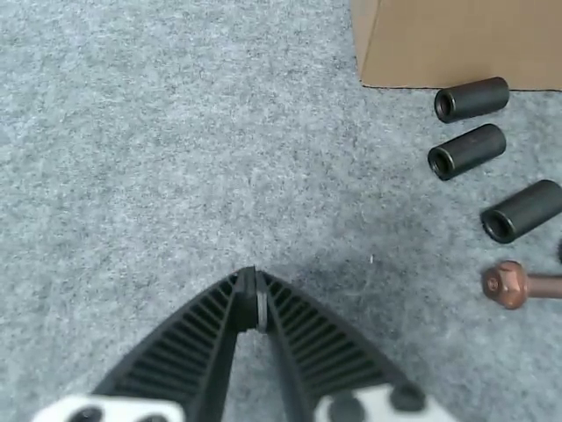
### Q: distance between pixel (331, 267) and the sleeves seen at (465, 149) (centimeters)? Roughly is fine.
9 centimeters.

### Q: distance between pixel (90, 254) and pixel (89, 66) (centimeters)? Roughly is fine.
12 centimeters.

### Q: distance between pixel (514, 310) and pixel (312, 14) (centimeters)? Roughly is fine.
21 centimeters.

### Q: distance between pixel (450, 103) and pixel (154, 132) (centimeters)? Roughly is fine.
16 centimeters.

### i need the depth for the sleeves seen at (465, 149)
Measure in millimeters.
194 millimeters.

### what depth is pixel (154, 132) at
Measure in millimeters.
216 millimeters.

